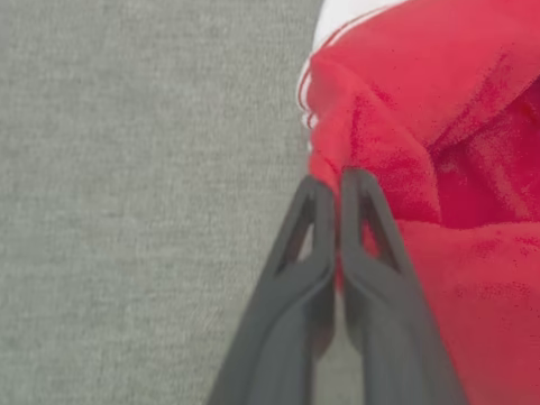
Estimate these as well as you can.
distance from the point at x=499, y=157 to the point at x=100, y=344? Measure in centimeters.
About 14.6 centimeters.
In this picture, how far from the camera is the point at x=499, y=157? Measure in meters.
About 0.184 meters.
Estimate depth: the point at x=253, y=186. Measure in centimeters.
About 20.3 centimeters.
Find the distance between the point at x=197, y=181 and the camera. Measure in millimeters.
About 205 millimeters.
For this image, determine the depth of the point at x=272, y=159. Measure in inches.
About 8.1 inches.
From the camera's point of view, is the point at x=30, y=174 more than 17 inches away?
No.
